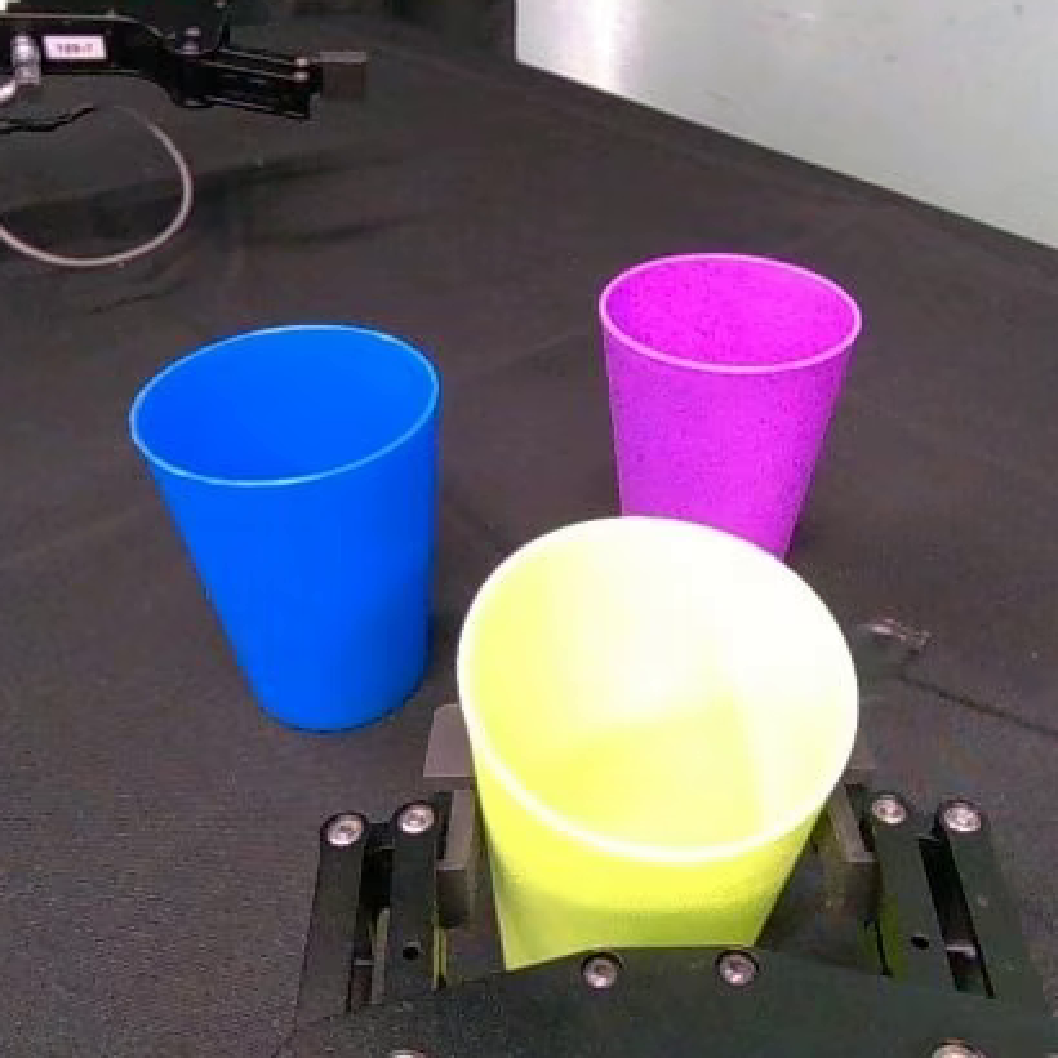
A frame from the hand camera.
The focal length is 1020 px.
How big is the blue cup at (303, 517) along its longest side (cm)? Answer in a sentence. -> From one end to the other, the blue cup at (303, 517) is roughly 9.4 centimeters.
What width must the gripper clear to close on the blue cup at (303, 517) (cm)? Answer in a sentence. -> Width-wise, the blue cup at (303, 517) comes in at 5.5 centimeters.
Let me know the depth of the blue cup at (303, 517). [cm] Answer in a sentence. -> The blue cup at (303, 517) lies at roughly 19.3 centimeters from the camera.
